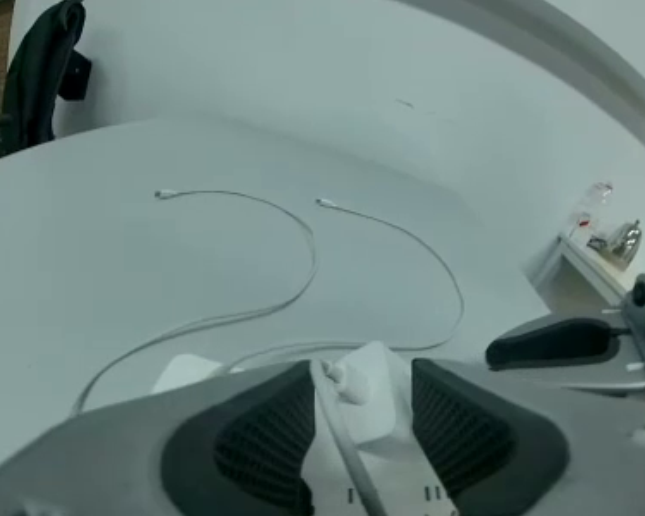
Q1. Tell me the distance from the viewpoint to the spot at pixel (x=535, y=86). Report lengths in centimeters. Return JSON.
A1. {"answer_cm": 63.8}

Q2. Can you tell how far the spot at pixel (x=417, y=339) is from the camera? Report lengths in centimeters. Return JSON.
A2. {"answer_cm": 24.2}

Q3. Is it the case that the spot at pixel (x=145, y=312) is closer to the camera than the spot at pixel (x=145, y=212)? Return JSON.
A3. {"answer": true}

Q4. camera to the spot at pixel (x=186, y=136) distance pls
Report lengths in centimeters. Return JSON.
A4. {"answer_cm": 59.7}

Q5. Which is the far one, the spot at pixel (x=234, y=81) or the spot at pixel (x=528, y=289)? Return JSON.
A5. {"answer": "spot at pixel (x=234, y=81)"}

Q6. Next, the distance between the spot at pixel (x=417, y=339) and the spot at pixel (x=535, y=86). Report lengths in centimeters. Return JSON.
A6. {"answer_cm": 105.9}

